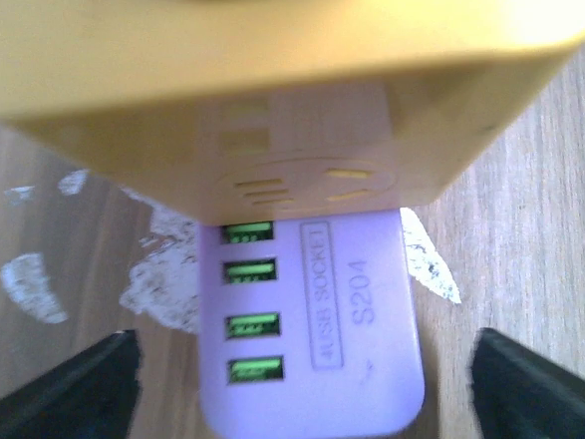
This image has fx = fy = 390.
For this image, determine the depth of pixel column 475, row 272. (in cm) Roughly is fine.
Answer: about 12 cm
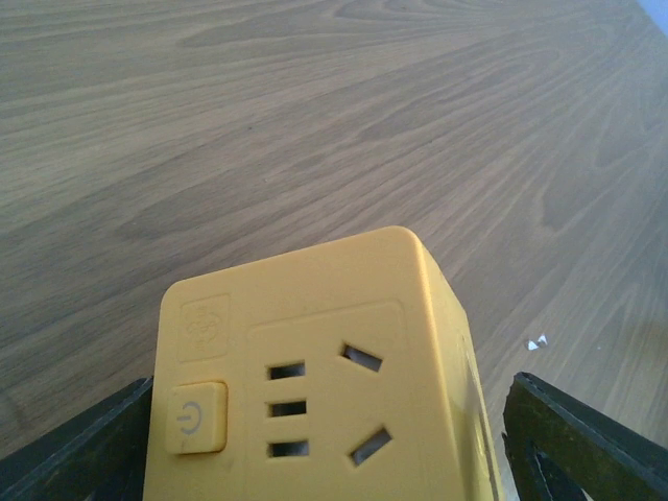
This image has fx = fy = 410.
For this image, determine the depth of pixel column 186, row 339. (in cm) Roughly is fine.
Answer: about 9 cm
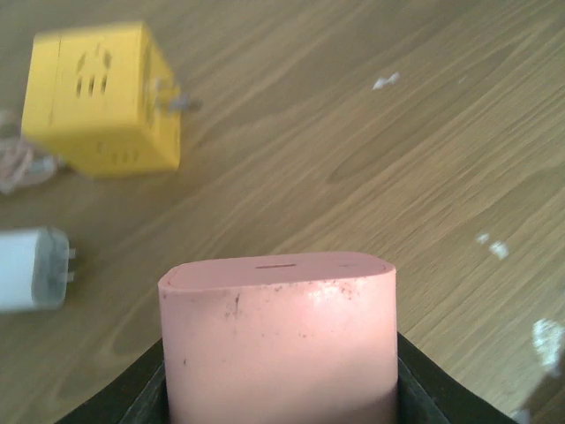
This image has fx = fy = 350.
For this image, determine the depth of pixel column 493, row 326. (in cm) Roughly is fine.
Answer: about 18 cm
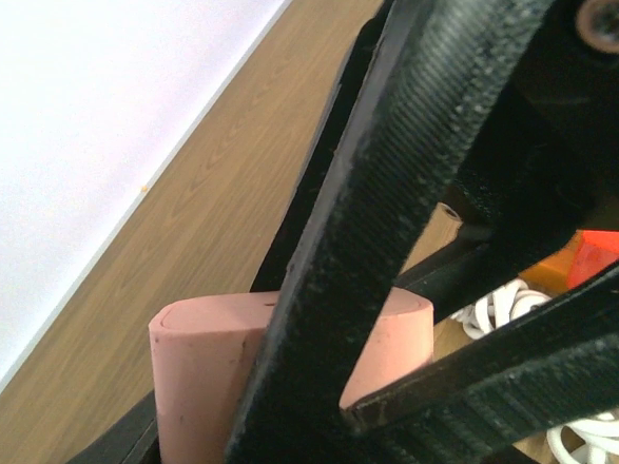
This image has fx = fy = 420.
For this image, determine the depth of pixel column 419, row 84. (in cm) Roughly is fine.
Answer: about 4 cm
